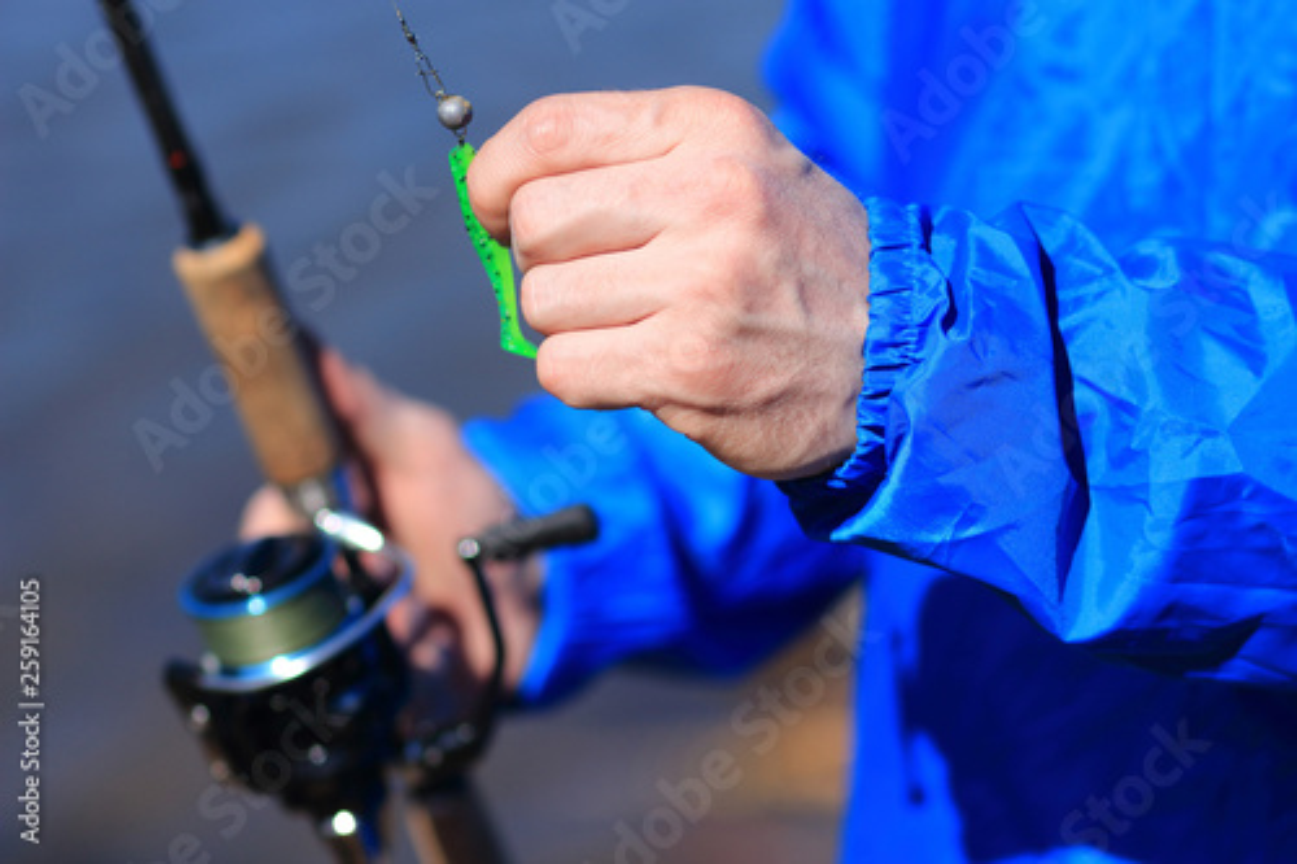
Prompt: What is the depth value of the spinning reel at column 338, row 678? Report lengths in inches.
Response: 26.2

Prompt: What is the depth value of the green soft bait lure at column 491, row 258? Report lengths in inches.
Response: 20.6

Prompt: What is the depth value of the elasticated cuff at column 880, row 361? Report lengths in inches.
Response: 19.1

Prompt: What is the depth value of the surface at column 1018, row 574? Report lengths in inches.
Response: 19.2

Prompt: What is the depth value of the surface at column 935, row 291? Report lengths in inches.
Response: 19.2

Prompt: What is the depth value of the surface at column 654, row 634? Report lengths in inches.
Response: 30.7

